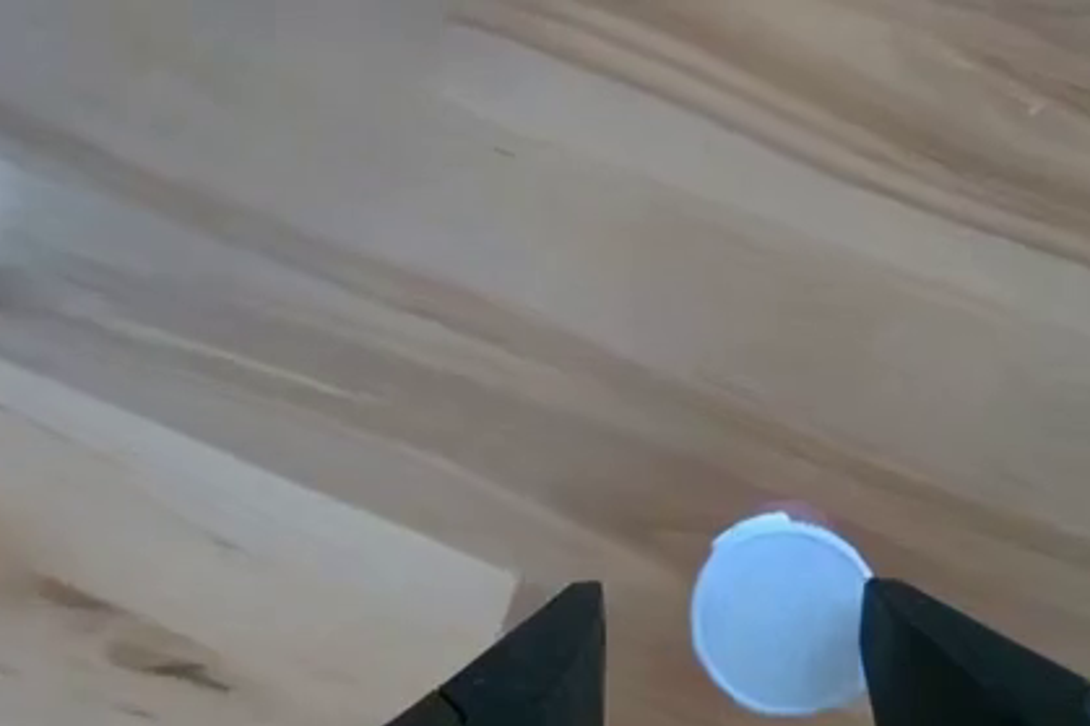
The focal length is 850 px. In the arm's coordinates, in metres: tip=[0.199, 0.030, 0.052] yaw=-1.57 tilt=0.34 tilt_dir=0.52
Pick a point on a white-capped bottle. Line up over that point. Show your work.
White-capped bottle: pixel (781, 618)
Spot straight below the gripper: (756, 591)
Gap right in the picture ≈ 0.004 m
Gap up in the picture ≈ -0.004 m
Picture right, in the arm's axes = (cos(yaw), sin(yaw)) = (cos(-1.57), sin(-1.57)) = (0.001, -1.000)
Picture up, in the arm's axes = (-sin(yaw), cos(yaw)) = (1.000, 0.001)
Move = gap right × picture right + gap up × picture up = 0.004 × (0.001, -1.000) + (-0.004) × (1.000, 0.001) = (-0.004, -0.004) m
Target = tip + move = (0.199, 0.030) + (-0.004, -0.004) = (0.195, 0.026) m
Length of the move = √((-0.004)² + (-0.004)²) = 0.006 m
Lined up before the move (within 0.02 m)? 0.006 < 0.02, so yes
